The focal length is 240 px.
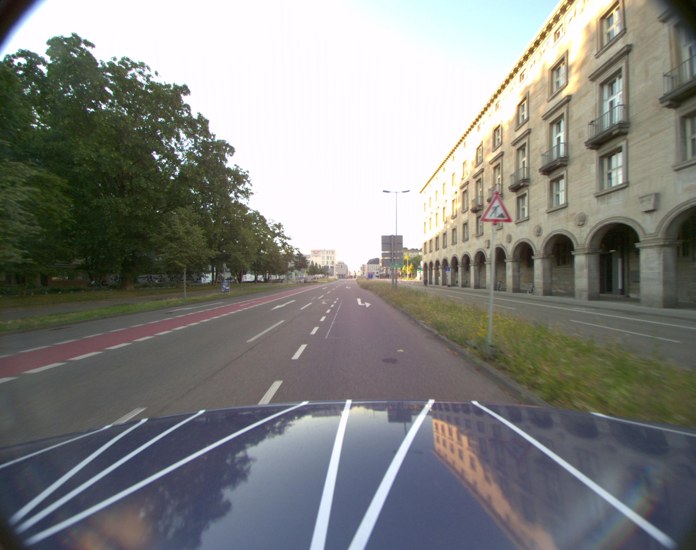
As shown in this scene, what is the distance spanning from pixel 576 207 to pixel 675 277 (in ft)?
21.1

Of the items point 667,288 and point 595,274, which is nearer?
point 667,288

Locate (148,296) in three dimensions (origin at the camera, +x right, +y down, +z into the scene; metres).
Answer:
(-16.46, 1.49, 19.98)

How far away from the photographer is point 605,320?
988 cm

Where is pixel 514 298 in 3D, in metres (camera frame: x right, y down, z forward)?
(13.15, 1.68, 19.43)

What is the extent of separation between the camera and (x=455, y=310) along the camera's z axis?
9.56 metres

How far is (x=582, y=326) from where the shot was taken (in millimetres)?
8631

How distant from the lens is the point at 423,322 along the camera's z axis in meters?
7.81

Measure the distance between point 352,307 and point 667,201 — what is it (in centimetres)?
1565

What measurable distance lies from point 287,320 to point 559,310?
45.8 feet

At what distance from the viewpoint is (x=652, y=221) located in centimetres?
1204

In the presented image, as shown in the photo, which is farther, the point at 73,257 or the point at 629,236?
the point at 73,257

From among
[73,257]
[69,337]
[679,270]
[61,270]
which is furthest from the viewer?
[73,257]

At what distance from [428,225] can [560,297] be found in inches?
1262

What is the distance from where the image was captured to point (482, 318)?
24.2 feet

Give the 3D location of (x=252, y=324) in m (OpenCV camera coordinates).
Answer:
(-3.62, 1.74, 9.09)

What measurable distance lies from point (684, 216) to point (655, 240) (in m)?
1.28

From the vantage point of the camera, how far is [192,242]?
17.4 metres

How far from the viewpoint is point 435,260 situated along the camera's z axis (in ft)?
145

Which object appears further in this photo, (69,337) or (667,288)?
(667,288)

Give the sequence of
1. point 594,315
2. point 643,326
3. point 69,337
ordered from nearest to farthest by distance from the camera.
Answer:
point 69,337, point 643,326, point 594,315

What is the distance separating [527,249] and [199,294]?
33.9 m

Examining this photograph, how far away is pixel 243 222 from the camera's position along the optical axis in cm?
3428
